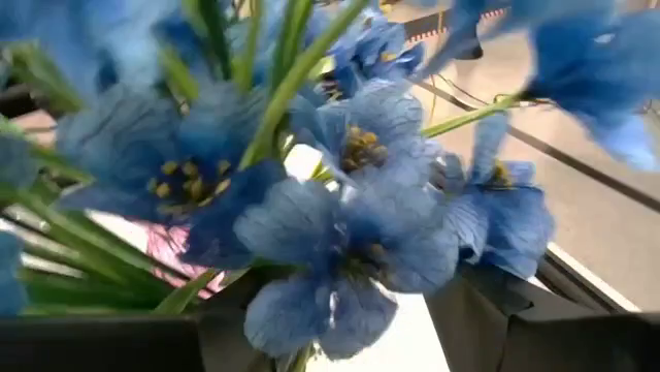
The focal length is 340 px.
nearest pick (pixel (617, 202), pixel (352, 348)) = pixel (352, 348)
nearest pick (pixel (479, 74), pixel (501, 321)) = pixel (501, 321)
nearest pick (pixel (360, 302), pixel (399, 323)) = pixel (360, 302)
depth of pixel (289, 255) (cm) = 7
